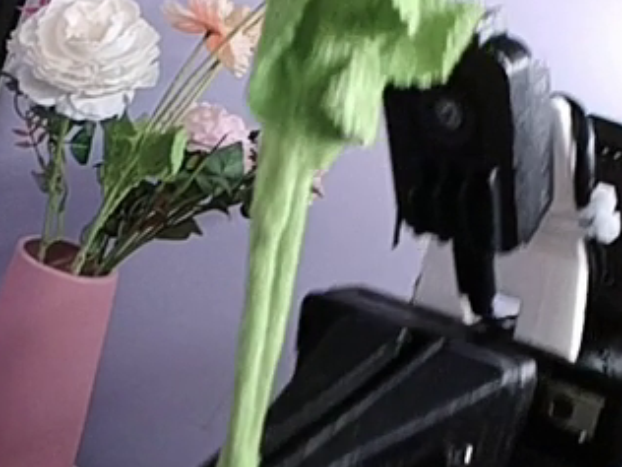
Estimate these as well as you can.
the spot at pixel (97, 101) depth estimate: 33.5 cm.
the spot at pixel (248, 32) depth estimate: 42.5 cm.
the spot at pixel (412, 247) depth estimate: 65.3 cm.
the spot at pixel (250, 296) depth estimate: 10.8 cm.
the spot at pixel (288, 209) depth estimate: 10.3 cm.
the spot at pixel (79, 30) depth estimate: 31.8 cm.
